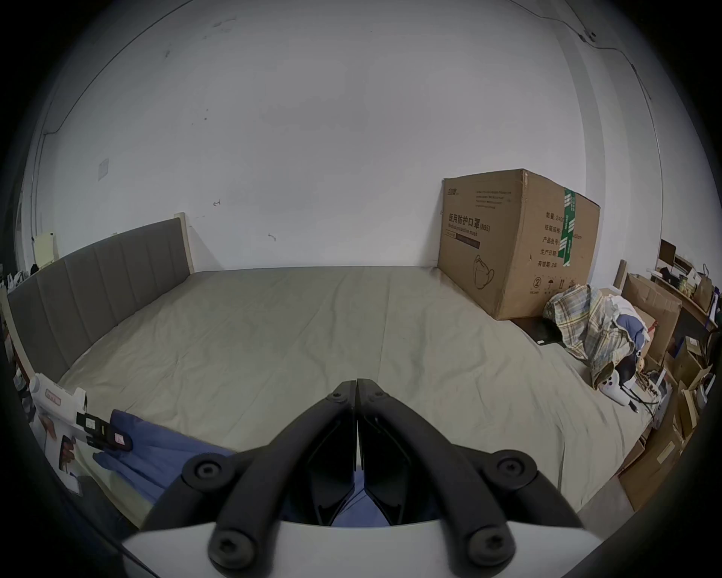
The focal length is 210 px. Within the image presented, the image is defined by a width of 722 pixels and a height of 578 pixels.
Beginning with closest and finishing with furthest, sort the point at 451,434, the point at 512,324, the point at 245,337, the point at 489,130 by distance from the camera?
1. the point at 451,434
2. the point at 245,337
3. the point at 512,324
4. the point at 489,130

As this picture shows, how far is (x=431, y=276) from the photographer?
100.8 cm

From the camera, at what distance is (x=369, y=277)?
97.6 cm

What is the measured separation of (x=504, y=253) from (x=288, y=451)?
747mm

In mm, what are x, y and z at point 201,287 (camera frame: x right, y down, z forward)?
(-776, -11, 855)

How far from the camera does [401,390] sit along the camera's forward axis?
0.383 meters

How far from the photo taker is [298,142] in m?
0.888

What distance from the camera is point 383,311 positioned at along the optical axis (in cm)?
68.3

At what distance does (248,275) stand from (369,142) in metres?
0.915

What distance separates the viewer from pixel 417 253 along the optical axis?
3.814ft

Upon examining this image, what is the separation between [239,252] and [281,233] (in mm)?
284

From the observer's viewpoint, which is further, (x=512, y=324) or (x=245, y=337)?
(x=512, y=324)

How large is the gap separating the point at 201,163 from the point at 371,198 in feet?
3.324

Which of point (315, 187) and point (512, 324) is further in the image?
point (315, 187)

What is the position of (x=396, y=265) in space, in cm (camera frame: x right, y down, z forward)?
(19.4, -13.3, 116.7)

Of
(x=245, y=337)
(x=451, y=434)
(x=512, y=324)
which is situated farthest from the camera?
(x=512, y=324)

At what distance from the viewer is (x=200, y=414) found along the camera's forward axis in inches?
11.13

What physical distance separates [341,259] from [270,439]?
96.7 centimetres

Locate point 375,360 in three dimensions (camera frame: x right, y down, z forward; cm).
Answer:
(3.2, 16.0, 46.7)

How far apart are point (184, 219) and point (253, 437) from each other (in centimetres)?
131.5

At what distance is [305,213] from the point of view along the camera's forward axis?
1.040 meters

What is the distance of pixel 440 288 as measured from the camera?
86.4 centimetres

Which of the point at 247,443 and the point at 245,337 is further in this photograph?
the point at 245,337
